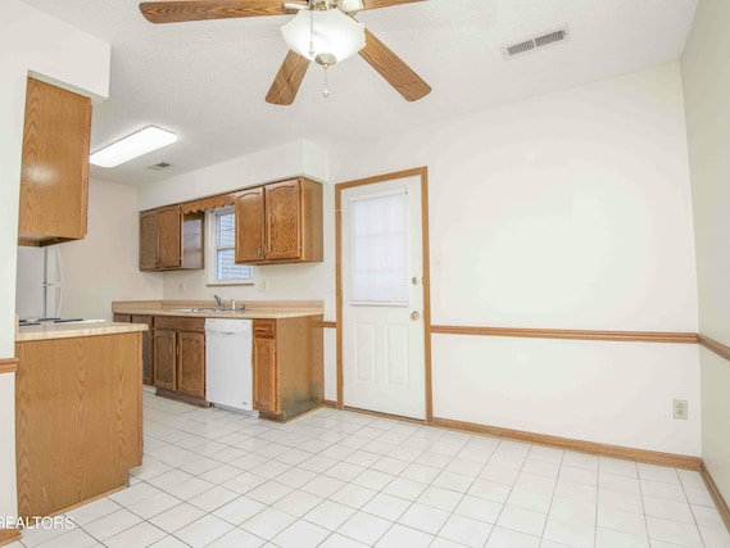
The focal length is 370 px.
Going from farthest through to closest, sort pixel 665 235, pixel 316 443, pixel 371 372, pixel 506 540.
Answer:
pixel 371 372, pixel 316 443, pixel 665 235, pixel 506 540

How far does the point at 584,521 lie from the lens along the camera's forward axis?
5.76 ft

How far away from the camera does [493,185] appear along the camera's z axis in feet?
9.35

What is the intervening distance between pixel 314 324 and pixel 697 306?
2.90 meters

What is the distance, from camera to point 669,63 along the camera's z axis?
2304mm

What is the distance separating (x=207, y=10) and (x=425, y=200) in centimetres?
210

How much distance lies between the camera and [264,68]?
232cm

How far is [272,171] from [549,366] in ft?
9.80

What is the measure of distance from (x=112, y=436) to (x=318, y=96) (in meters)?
2.51

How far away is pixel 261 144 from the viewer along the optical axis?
3616 millimetres

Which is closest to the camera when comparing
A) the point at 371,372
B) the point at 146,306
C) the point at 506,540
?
the point at 506,540

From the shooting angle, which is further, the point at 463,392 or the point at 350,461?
the point at 463,392

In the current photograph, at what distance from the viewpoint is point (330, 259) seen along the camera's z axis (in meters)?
3.69

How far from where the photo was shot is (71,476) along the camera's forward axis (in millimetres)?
1929

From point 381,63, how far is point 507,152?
1477mm

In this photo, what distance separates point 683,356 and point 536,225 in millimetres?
1180

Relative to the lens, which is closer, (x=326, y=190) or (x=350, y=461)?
(x=350, y=461)

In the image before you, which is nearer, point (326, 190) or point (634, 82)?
point (634, 82)

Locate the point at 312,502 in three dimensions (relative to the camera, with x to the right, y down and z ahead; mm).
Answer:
(-279, 1208, 1972)

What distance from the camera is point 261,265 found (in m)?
4.13

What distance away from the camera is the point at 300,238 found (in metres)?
3.52

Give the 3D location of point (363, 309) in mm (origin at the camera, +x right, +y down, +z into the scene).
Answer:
(-12, 334, 3471)

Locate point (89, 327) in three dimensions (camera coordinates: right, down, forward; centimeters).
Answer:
(-151, 29, 205)
